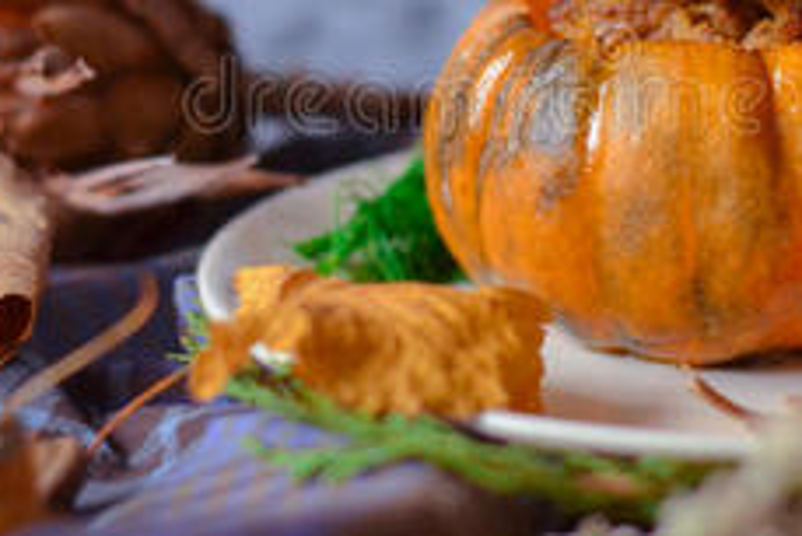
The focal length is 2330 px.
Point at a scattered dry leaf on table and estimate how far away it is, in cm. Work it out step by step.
Pixel: (383, 341)
Opposite edges: (215, 327), (541, 355)
Apparent size = sqrt((541 - 215)**2 + (355 - 327)**2) = 327 px
Actual size ~ 6.7 cm
Depth = focal length * actual size / apparent size = 2330 * 6.7 / 327 = 47.7 cm
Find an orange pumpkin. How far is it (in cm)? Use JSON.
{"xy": [719, 127], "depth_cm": 51.2}
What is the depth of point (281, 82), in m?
0.743
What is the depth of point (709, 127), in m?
0.512
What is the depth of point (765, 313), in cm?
52.0
